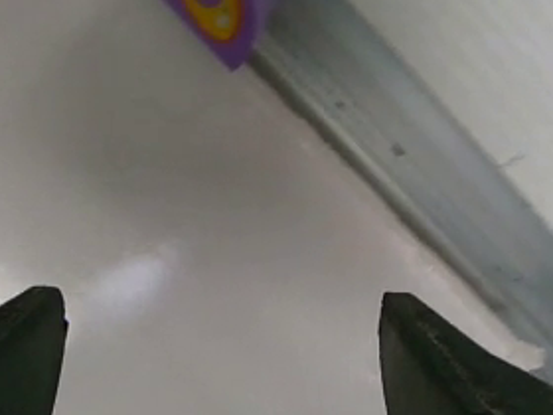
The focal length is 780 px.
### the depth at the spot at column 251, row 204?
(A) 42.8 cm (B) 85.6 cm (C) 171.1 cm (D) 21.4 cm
D

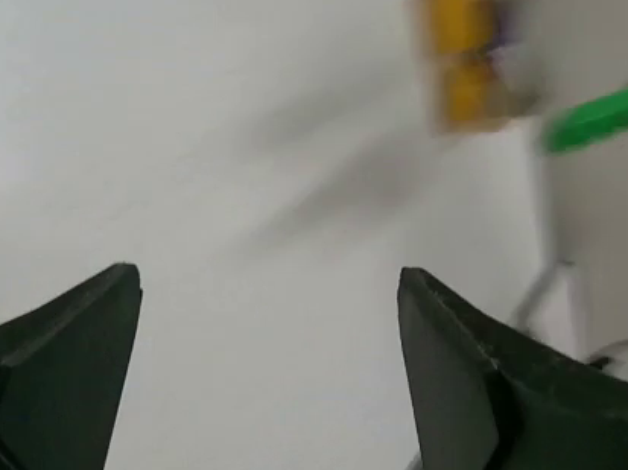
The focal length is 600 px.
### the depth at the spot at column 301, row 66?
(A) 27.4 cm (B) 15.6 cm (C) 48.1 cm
C

